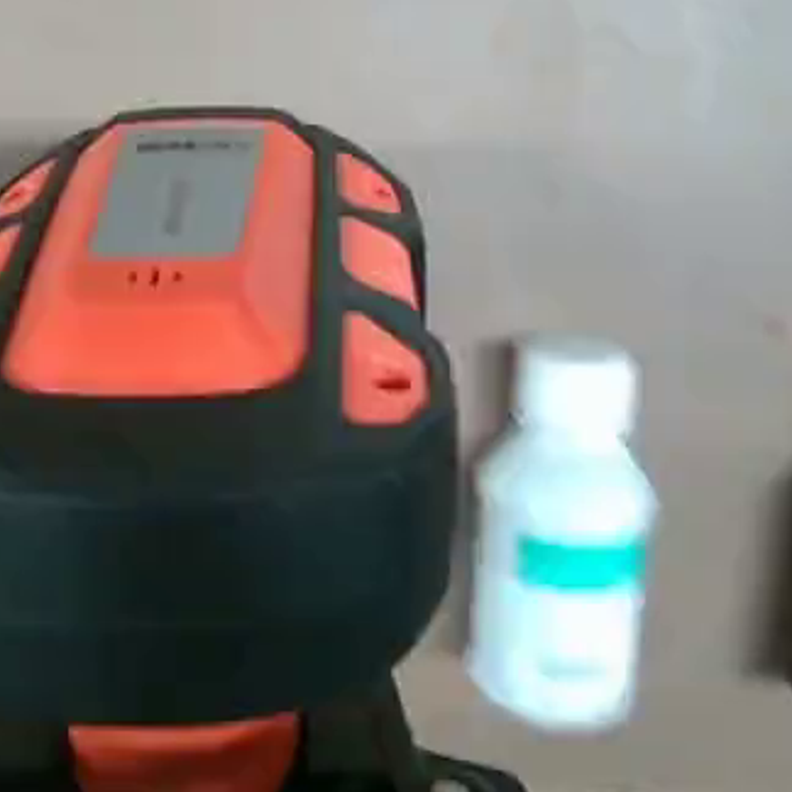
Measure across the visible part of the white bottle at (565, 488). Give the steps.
Actual size ≈ 10.2 cm
Edge pixels: (537, 727), (582, 353)
Apparent size = √((582 − 537)² + (727 − 353)²) = 377 px
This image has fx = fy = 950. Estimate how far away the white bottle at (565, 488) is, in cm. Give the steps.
Distance from the camera = focal length × actual size ÷ apparent size = 950 × 10.2 ÷ 377 = 25.7 cm
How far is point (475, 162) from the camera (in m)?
0.253
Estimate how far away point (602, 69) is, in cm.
24.6
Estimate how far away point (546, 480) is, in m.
0.243
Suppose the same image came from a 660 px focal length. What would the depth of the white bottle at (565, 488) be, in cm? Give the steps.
Distance from the camera = focal length × actual size ÷ apparent size = 660 × 10.2 ÷ 377 = 17.9 cm
